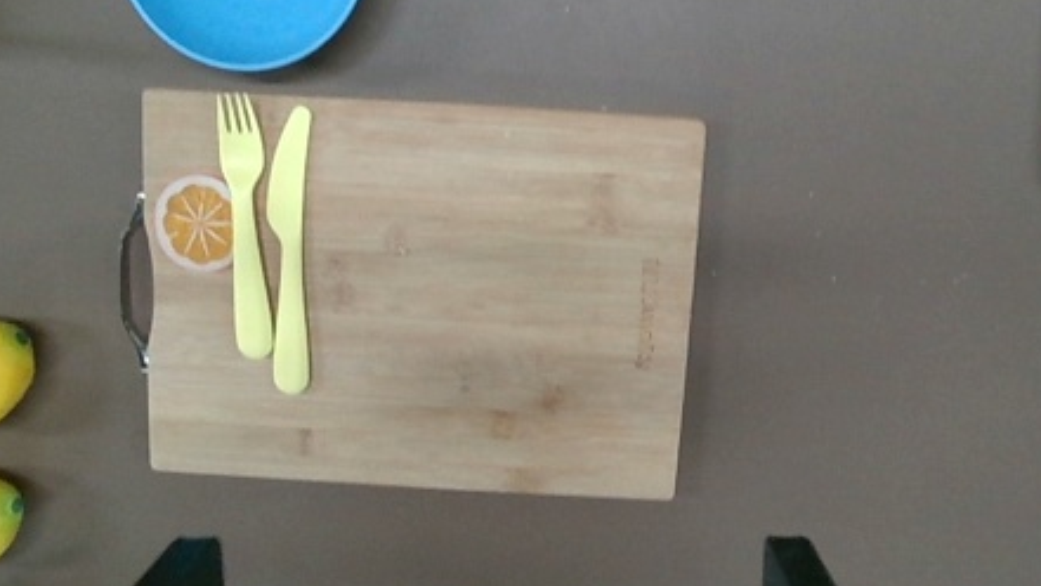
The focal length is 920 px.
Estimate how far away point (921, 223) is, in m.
0.557
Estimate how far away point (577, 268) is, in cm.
54.7
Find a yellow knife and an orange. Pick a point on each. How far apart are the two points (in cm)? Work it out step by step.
Yellow knife: at (291, 159), depth ≈ 53.4 cm
Orange: at (197, 202), depth ≈ 53.8 cm
Offset in the image plane ≈ 6.2 cm
Depth offset = 53.8 - 53.4 = 0.4 cm
Total distance = √(offset in the image plane² + depth offset²) = √(6.2² + 0.4²) = 6.2 cm
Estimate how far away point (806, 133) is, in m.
0.548
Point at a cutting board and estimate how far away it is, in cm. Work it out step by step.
Pixel: (501, 254)
Edges: (153, 278), (690, 310)
Apparent size = √((690 - 153)² + (310 - 278)²) = 538 px
Real size ≈ 32.4 cm
Depth = focal length · real size / apparent size = 920 · 32.4 / 538 = 55.4 cm
